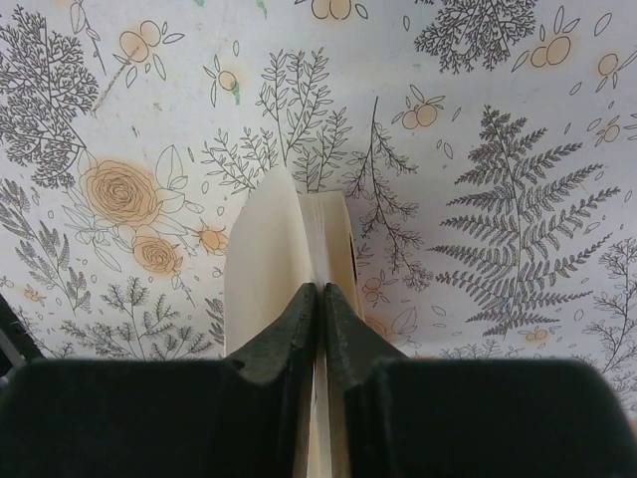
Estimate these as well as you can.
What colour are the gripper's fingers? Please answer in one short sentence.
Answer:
The gripper's fingers are black.
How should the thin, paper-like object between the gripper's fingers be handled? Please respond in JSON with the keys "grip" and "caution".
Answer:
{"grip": "Pinch it gently and lift it slowly", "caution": "Avoid creasing or tearing the thin material"}
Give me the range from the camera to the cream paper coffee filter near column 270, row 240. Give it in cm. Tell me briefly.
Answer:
19 cm, roughly.
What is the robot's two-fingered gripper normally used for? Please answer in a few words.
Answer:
Grasping and moving objects
